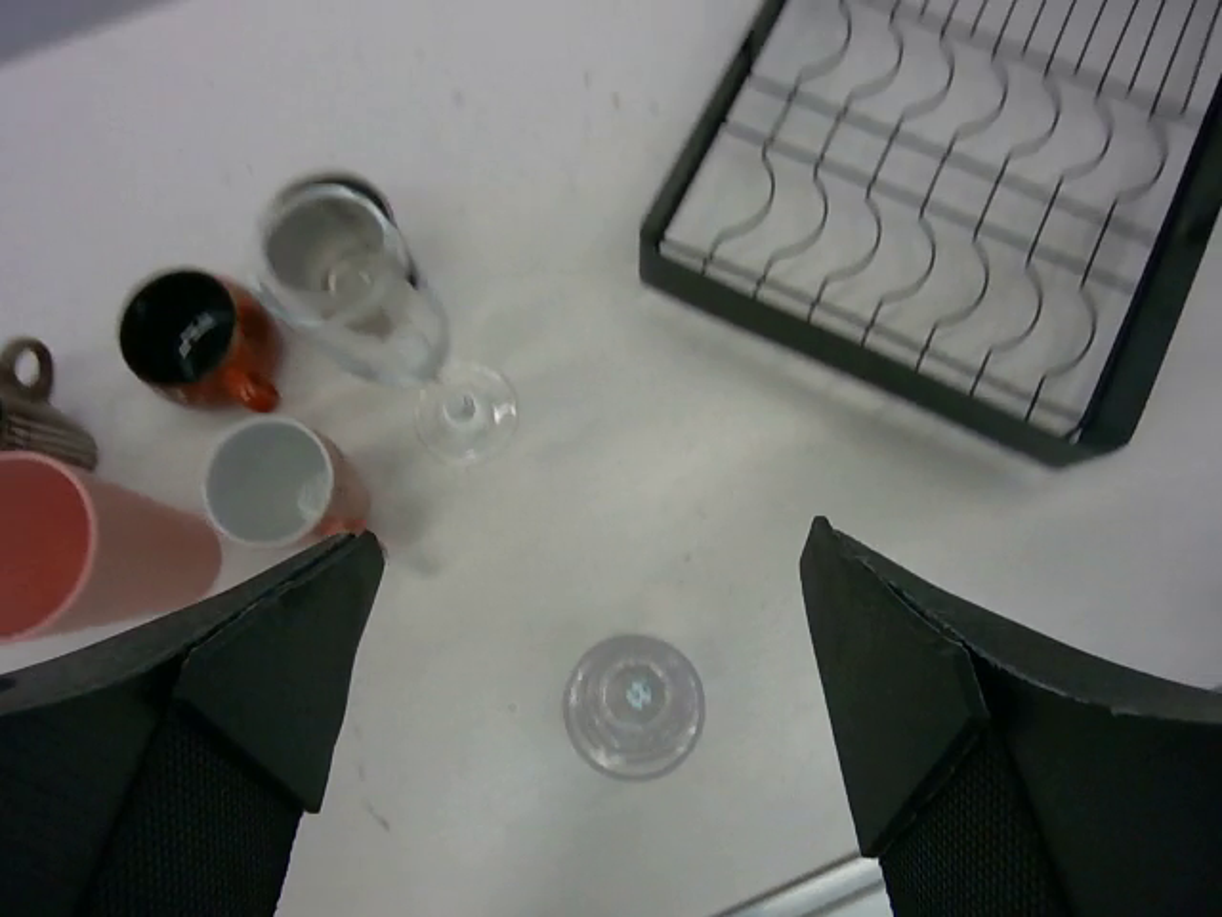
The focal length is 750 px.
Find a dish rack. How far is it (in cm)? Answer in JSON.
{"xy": [957, 199], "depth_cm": 46.1}
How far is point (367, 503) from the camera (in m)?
0.452
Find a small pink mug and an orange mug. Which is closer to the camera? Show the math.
Small pink mug: at (281, 488), depth ≈ 38.9 cm
Orange mug: at (197, 335), depth ≈ 46.3 cm
Compare the depths: 38.9 < 46.3
Answer: small pink mug
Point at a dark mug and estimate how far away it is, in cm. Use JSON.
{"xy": [31, 425], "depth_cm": 40.8}
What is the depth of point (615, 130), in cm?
50.0
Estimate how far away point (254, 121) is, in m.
0.510
